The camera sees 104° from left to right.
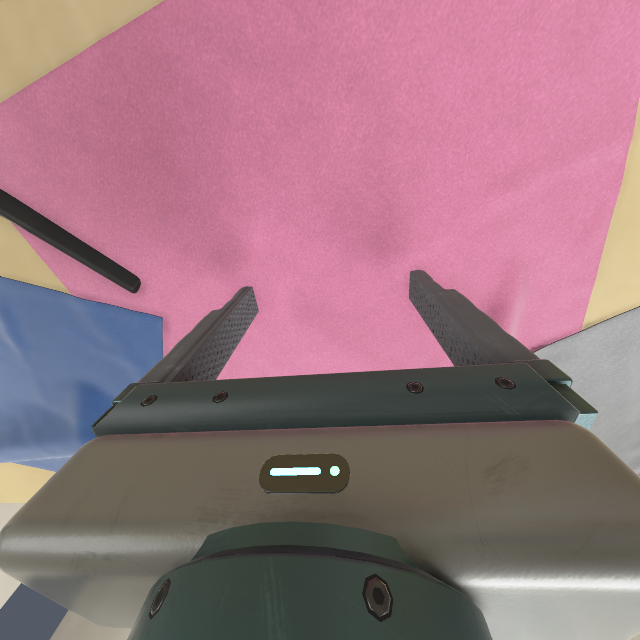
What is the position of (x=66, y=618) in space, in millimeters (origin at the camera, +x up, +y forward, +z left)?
(-2037, 1676, 1730)

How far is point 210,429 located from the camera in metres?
0.068

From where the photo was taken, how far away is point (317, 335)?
0.267 meters

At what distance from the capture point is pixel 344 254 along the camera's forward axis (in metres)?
0.224

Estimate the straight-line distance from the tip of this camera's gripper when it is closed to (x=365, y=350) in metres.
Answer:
0.097

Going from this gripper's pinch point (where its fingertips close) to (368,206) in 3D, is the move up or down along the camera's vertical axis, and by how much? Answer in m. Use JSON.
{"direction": "up", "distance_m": 0.071}

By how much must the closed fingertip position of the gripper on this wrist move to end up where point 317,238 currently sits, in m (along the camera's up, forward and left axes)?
(0.049, 0.012, 0.011)

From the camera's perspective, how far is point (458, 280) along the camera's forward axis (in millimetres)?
229

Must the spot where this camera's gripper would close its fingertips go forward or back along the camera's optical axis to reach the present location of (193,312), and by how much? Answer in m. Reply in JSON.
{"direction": "forward", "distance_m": 0.055}

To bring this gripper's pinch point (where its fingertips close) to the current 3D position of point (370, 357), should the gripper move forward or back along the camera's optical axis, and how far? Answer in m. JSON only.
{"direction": "forward", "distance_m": 0.070}

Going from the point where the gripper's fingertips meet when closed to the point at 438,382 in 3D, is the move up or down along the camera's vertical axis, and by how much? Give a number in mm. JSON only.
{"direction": "down", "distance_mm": 42}

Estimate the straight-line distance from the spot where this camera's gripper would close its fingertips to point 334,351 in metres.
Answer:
0.091

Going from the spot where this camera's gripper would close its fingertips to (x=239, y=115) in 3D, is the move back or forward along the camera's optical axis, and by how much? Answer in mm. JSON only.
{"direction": "back", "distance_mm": 26}

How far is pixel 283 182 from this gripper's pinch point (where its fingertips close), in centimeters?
9.6

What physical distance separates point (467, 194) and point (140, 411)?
247 millimetres

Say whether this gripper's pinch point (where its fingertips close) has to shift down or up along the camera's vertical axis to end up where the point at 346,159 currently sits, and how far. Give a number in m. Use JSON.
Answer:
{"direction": "up", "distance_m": 0.100}

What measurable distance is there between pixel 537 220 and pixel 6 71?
417 millimetres

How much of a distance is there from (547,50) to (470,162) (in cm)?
6.7

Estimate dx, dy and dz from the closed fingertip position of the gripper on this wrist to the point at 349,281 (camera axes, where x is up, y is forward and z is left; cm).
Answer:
(1.3, 2.9, -2.0)

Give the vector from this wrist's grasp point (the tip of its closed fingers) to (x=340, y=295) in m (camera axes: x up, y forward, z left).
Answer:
(0.001, 0.036, -0.012)
